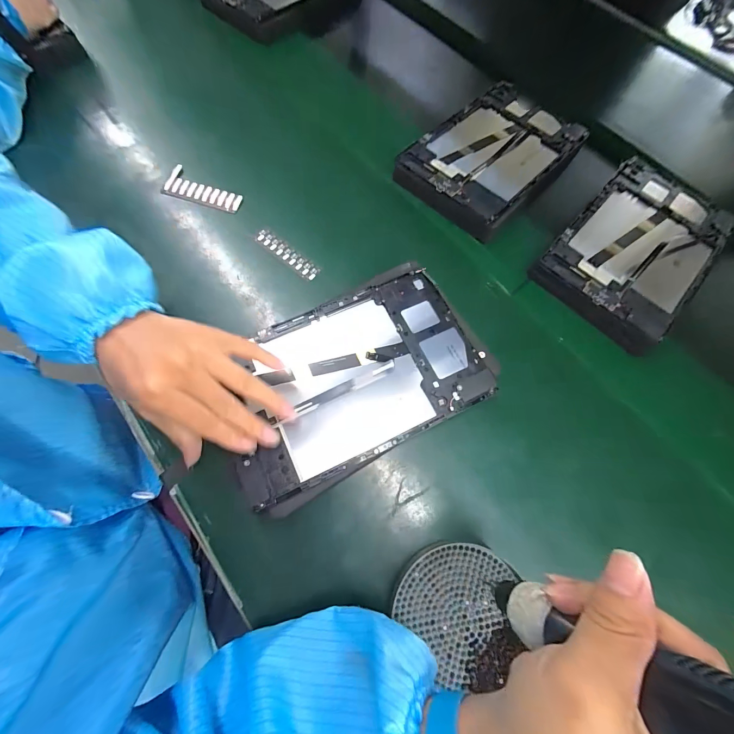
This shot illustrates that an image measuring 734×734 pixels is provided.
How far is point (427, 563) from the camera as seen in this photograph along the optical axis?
0.262 metres

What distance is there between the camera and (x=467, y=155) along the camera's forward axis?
40.6 centimetres

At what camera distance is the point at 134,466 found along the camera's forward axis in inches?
13.26

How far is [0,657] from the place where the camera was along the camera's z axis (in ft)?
0.526

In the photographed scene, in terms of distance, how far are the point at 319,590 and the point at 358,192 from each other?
76.4 centimetres

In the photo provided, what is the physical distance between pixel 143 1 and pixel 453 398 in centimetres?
88.5

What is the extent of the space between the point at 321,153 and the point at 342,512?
733mm

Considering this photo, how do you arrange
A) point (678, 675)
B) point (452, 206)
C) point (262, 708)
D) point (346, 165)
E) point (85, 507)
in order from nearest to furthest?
1. point (678, 675)
2. point (262, 708)
3. point (85, 507)
4. point (452, 206)
5. point (346, 165)

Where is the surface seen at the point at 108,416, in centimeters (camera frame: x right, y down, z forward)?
(-26.9, 5.2, 33.1)

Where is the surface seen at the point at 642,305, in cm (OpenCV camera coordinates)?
(29.2, -6.5, 33.7)

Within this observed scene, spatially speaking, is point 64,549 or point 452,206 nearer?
point 64,549

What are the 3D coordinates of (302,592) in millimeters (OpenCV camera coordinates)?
(-53, 186, 261)

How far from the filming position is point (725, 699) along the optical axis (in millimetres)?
104

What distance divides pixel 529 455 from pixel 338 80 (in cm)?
65.7

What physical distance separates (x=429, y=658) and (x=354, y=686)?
0.166 ft

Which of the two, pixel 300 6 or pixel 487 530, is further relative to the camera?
pixel 300 6

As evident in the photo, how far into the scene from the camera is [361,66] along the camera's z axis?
524 mm

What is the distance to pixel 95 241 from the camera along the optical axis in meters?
0.226

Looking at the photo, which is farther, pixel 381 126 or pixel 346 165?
pixel 346 165

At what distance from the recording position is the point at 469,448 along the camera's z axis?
29.8 cm

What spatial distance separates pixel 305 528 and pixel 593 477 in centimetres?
26.4

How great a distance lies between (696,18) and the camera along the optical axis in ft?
2.010

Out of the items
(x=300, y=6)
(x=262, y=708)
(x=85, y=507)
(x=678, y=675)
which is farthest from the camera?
(x=300, y=6)
